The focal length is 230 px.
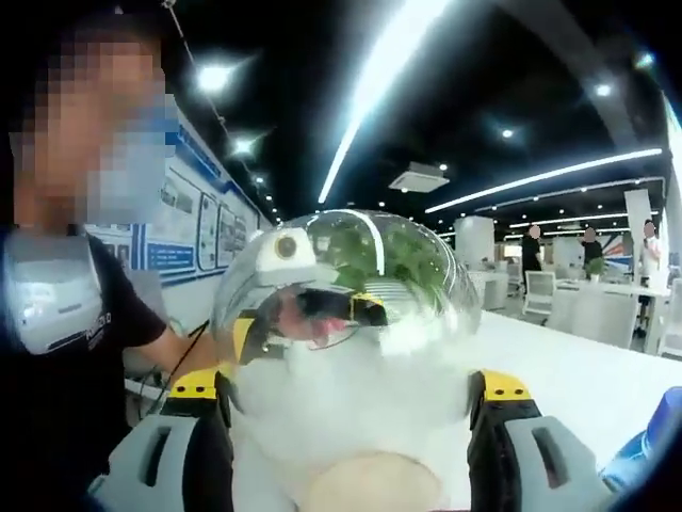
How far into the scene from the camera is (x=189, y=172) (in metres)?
2.032

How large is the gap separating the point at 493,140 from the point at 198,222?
13.790 feet

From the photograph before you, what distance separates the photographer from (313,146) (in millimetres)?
3123

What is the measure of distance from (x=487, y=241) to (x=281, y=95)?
18.873ft

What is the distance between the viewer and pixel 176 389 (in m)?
0.064

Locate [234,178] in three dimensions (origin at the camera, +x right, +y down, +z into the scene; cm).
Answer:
(-225.2, -165.1, 376.8)

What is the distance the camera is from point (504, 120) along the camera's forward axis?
1.866m

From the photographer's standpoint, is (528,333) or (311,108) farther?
(311,108)

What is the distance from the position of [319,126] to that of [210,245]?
7.668 ft

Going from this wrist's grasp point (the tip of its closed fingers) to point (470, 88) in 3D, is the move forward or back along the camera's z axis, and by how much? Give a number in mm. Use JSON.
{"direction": "forward", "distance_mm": 1446}

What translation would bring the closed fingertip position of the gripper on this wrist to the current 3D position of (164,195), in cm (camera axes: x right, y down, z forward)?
(-184.7, -72.3, 146.1)

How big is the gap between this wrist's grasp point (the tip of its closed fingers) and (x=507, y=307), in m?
4.475

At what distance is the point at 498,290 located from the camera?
362.7 centimetres

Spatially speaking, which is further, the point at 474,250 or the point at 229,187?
the point at 474,250

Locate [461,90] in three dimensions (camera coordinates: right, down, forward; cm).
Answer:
(119.0, -184.9, 165.3)

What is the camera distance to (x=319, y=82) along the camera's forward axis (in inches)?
70.87

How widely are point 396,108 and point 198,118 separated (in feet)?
7.911

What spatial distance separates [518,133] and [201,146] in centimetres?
422.7

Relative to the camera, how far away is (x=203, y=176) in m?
2.438

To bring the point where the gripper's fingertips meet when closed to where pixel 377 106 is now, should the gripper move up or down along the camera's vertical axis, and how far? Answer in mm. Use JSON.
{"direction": "up", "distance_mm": 1940}

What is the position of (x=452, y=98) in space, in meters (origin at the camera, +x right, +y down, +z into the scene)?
(1.137, -1.838, 1.828)

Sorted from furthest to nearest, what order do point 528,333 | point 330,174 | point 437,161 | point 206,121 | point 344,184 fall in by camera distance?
point 344,184, point 330,174, point 437,161, point 206,121, point 528,333

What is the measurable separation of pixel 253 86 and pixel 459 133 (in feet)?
8.766

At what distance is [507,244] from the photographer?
4979mm

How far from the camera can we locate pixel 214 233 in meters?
3.089

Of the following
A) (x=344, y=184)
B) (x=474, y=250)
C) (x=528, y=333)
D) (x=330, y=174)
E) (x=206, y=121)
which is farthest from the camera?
(x=474, y=250)

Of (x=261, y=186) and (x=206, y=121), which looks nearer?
(x=206, y=121)
